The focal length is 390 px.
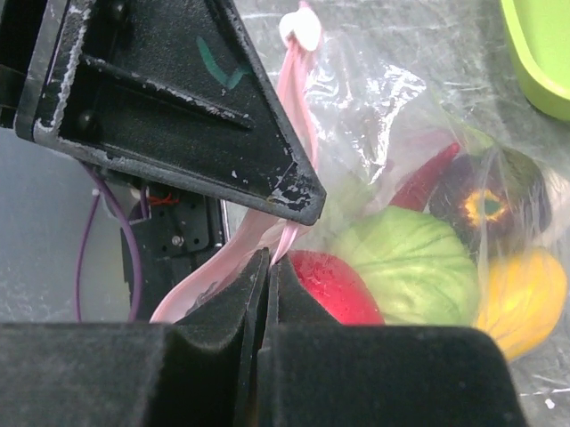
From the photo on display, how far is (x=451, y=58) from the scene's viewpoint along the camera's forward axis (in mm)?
389

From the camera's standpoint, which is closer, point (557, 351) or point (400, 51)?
point (557, 351)

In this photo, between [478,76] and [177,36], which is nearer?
[177,36]

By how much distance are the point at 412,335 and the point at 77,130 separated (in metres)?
0.101

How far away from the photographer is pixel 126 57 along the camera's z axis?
106mm

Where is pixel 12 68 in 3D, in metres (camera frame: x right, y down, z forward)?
(-0.068, -0.036, 0.095)

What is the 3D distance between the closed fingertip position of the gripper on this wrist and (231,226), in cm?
27.5

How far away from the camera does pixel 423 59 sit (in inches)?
15.67

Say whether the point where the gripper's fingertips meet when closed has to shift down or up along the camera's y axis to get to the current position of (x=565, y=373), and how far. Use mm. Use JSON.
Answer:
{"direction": "down", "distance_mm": 111}

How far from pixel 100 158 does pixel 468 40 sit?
1.321 ft

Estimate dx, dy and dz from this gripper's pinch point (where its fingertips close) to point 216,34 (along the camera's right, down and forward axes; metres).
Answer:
(-0.015, -0.071, -0.036)

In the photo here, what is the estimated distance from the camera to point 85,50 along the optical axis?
0.097 metres

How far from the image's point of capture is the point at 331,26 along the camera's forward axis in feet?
1.434

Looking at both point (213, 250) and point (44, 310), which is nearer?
point (213, 250)

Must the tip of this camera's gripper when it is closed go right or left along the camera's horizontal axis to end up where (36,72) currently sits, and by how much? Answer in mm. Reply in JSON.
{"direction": "left", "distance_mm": 55}

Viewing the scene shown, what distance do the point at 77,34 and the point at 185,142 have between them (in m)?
0.038

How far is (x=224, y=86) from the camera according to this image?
4.58 inches

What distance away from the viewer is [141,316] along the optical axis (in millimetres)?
423

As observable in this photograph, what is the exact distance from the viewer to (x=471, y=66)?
1.252ft

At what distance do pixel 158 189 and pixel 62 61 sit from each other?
35.4 cm

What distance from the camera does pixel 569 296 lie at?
31.8 centimetres

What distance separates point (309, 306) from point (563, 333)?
1.062ft

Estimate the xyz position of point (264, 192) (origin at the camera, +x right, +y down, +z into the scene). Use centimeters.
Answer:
(-0.6, -0.7, 12.5)

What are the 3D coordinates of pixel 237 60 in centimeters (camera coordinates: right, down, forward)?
(-1.4, -4.6, 11.6)

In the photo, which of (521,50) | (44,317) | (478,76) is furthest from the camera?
(44,317)

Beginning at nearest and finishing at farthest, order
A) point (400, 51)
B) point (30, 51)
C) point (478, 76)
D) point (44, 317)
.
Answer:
1. point (30, 51)
2. point (478, 76)
3. point (400, 51)
4. point (44, 317)
